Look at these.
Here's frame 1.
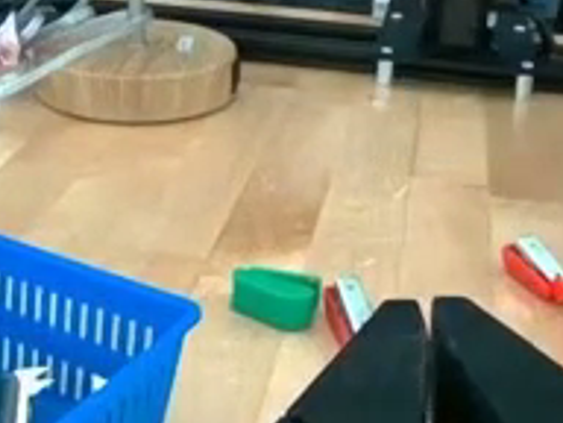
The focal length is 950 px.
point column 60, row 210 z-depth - 51.7 cm
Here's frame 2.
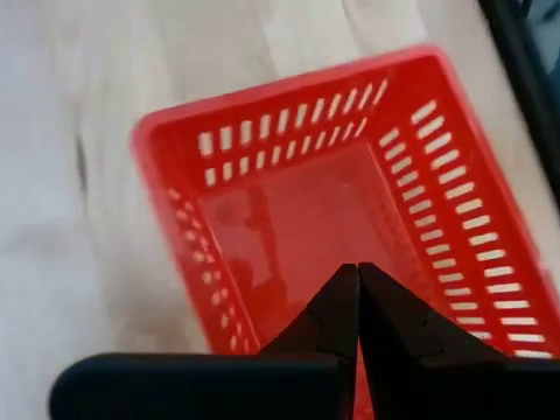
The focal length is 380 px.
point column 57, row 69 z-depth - 17.4 cm
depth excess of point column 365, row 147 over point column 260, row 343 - 2.9 cm
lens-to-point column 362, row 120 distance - 17.1 cm
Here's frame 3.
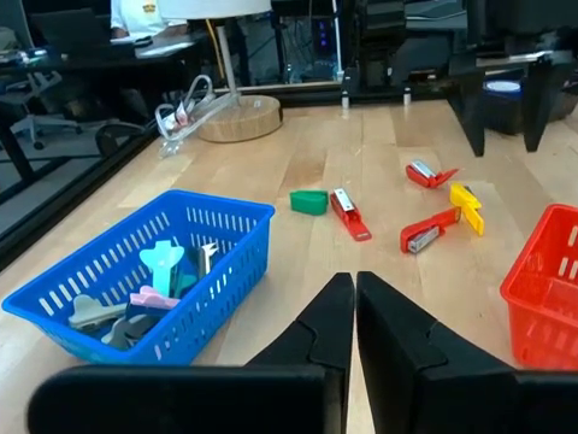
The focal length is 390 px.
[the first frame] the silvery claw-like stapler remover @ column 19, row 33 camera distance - 64.6 cm
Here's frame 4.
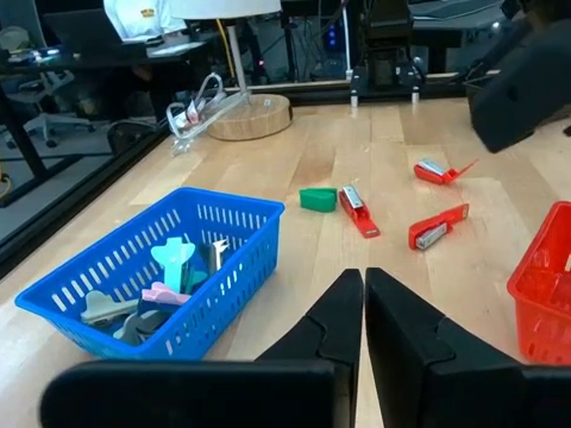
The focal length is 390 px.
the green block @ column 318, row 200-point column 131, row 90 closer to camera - The green block @ column 318, row 200
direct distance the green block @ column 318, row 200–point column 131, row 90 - 327.5 cm
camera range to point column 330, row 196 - 39.6 cm
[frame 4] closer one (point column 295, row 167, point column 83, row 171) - Point column 295, row 167
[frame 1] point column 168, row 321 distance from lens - 33.3 cm
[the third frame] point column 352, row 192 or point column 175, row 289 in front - Point column 175, row 289
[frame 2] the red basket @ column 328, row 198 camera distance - 18.4 cm
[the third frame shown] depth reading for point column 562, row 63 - 31.4 cm
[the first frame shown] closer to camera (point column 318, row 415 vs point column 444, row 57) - Point column 318, row 415
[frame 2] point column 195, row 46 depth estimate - 18.9 cm
